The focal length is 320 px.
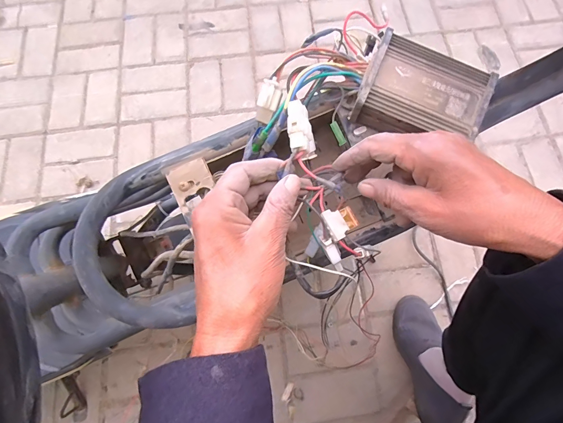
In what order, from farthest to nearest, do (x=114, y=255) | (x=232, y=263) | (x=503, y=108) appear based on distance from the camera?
(x=114, y=255) > (x=503, y=108) > (x=232, y=263)

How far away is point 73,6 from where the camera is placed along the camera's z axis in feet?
3.671

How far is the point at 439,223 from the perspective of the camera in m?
0.210

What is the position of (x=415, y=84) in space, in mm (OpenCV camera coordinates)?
(114, -107, 262)

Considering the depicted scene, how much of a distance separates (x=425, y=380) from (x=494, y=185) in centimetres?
54.0

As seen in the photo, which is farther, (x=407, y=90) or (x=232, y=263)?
(x=407, y=90)

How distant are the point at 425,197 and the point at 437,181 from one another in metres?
0.015

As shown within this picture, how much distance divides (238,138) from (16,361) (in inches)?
8.76

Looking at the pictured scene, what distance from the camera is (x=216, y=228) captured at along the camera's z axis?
21.1 centimetres

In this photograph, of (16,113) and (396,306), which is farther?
(16,113)

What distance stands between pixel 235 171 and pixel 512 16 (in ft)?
3.925

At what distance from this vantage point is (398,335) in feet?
2.293

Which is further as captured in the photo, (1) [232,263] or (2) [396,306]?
(2) [396,306]

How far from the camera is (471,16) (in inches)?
37.91

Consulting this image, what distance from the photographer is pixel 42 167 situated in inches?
37.19

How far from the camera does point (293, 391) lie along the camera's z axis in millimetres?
712

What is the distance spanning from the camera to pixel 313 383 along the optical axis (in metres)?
0.715

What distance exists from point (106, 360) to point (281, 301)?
42.1 cm

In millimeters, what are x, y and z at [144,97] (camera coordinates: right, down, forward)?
(-399, -336, 980)

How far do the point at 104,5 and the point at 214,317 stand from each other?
1.295 metres

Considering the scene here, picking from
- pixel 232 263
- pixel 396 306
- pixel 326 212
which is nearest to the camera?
pixel 232 263

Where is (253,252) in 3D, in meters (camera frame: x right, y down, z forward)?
(-0.017, 0.027, 0.211)

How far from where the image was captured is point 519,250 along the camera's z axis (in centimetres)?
19.2
